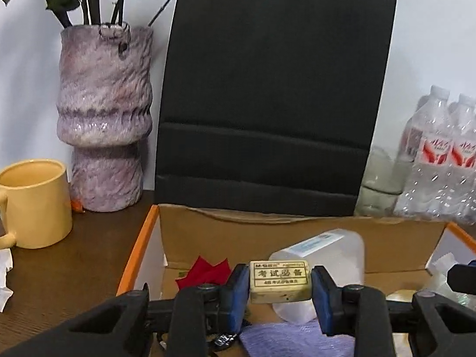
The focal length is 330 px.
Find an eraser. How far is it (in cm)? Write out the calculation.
Location: (280, 280)
Edges: (279, 260), (280, 303)
Size in the image = √((280 - 279)² + (303 - 260)²) = 43 px
Physical size ≈ 2.0 cm
Distance = focal length · physical size / size in the image = 330 · 2.0 / 43 = 15.3 cm
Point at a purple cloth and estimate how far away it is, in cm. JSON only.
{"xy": [297, 343], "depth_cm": 23.5}
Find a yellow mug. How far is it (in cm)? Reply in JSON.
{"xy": [32, 203], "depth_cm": 27.2}
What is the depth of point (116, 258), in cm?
31.3
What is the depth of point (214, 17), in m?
0.32
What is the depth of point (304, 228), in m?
0.32
